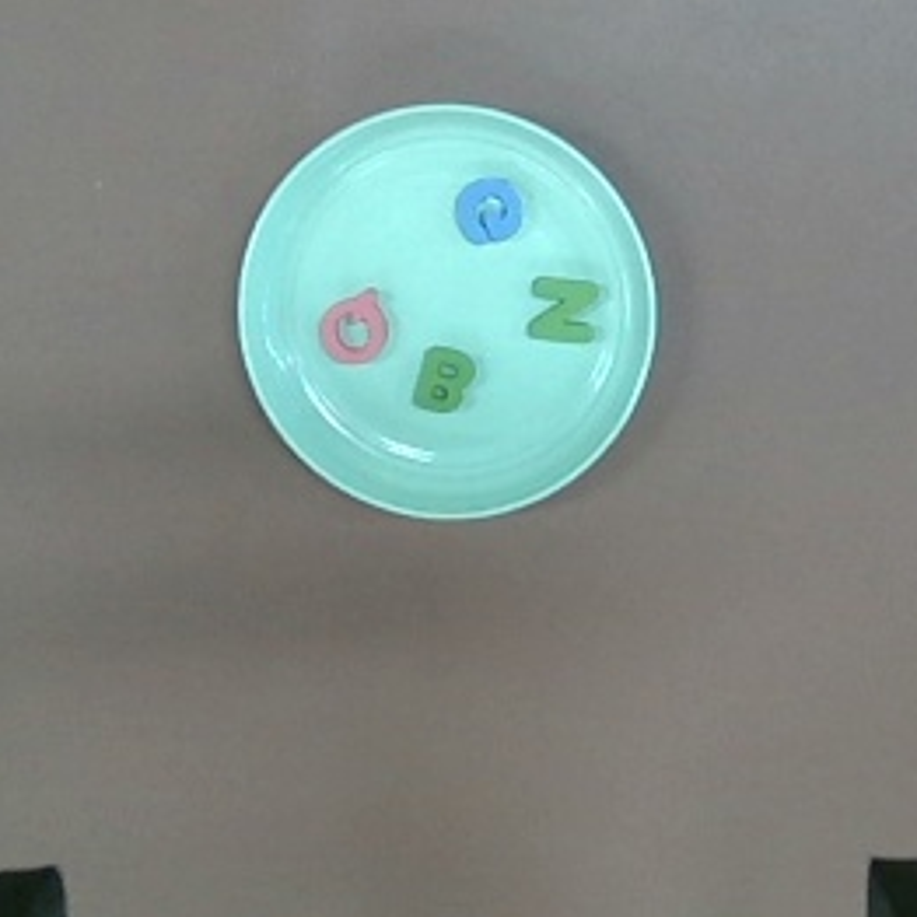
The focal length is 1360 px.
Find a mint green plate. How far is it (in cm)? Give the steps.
Location: (446, 281)
Edge pixels: (239, 311), (656, 311)
Size in pixels = 656 − 239 = 417 px
Real size ≈ 19.9 cm
Distance = focal length × real size ÷ size in pixels = 1360 × 19.9 ÷ 417 = 64.9 cm
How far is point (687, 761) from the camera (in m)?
0.71
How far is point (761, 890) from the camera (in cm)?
71.8
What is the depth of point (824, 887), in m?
0.72
